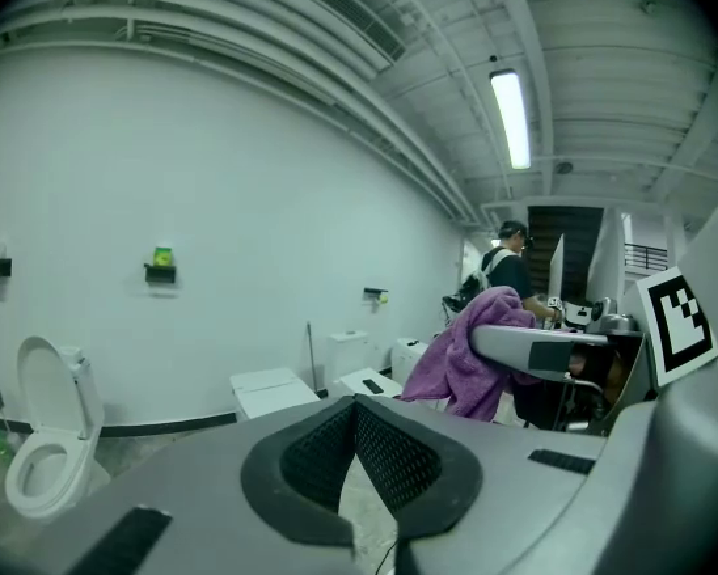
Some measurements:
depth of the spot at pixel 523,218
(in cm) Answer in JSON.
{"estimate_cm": 327.1}
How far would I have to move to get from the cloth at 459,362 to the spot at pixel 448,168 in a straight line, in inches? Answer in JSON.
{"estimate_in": 123.3}
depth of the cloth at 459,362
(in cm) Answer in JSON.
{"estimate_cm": 14.1}
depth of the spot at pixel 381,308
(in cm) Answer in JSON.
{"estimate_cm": 236.5}
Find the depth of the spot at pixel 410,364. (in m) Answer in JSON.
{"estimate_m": 2.128}
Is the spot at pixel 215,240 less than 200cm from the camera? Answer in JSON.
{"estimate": true}
